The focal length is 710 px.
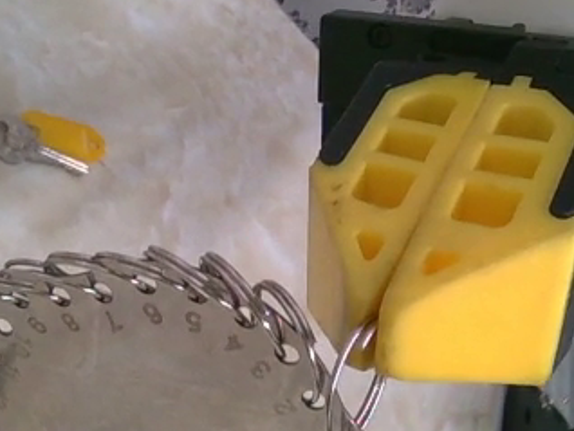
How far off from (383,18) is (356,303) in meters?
0.089

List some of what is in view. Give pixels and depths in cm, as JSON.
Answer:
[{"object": "key", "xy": [46, 141], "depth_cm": 35.1}]

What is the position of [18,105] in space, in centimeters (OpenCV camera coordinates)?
(-13.6, -5.6, 35.7)

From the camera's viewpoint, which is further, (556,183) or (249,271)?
(249,271)

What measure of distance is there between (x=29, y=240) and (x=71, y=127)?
0.075m

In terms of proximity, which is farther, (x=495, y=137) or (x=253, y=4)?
(x=253, y=4)

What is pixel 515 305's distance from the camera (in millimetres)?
117

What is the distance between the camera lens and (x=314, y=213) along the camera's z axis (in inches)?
5.30

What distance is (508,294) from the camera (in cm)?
11.6

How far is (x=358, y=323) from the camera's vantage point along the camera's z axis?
0.116 m

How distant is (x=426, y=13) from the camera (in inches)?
26.90

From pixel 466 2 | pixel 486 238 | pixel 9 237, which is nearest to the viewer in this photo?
pixel 486 238

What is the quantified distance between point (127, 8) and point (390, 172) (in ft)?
1.243

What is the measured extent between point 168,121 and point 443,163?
1.061ft

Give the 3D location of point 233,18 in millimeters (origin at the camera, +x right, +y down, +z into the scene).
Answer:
(-42, -155, 561)

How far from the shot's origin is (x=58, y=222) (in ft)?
1.104

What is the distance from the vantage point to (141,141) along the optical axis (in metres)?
0.409

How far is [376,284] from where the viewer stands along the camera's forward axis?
0.381 ft
